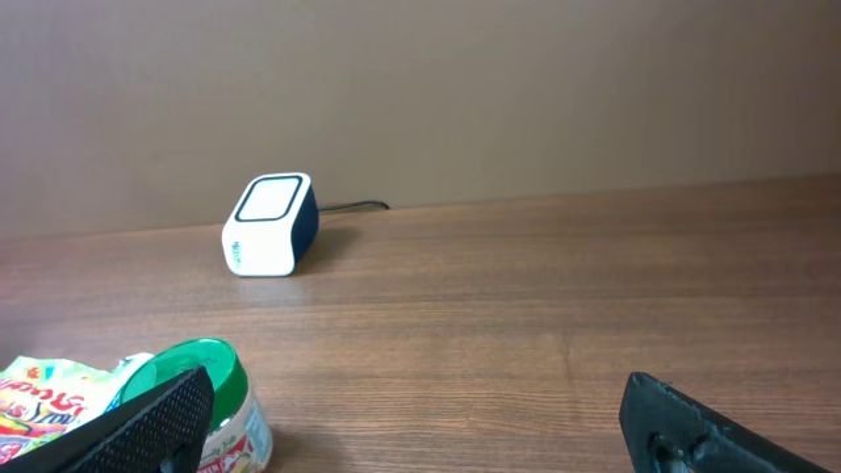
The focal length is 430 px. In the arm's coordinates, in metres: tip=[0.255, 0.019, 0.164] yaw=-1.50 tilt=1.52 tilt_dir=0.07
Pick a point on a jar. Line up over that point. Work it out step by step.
Jar: at (238, 444)
Going straight down, the gripper lands: below the image
Offset right in the image ≈ -0.117 m
Offset up in the image ≈ 0.089 m
Image right, in the arm's axes = (cos(yaw), sin(yaw)) = (cos(-1.50), sin(-1.50)) = (0.071, -0.997)
Image up, in the arm's axes = (-sin(yaw), cos(yaw)) = (0.997, 0.071)
Move = offset right * image right + offset up * image up = -0.117 * (0.071, -0.997) + 0.089 * (0.997, 0.071) = (0.080, 0.123) m
Goal = tip + move = (0.255, 0.019) + (0.080, 0.123) = (0.335, 0.142) m
Distance to move = sqrt(0.080^2 + 0.123^2) = 0.147 m
Lined up before the move (within 0.02 m)? 0.147 >= 0.02, so no
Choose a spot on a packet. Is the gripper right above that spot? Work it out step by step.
Packet: at (57, 393)
Going straight down, the gripper lands: below the image
Offset right in the image ≈ -0.299 m
Offset up in the image ≈ 0.165 m
Image right, in the arm's axes = (cos(yaw), sin(yaw)) = (cos(-1.50), sin(-1.50)) = (0.071, -0.997)
Image up, in the arm's axes = (-sin(yaw), cos(yaw)) = (0.997, 0.071)
Move = offset right * image right + offset up * image up = -0.299 * (0.071, -0.997) + 0.165 * (0.997, 0.071) = (0.143, 0.310) m
Goal = tip + move = (0.255, 0.019) + (0.143, 0.310) = (0.398, 0.329) m
Distance to move = sqrt(0.143^2 + 0.310^2) = 0.341 m
Lined up (within 0.02 m)? 0.341 >= 0.02, so no
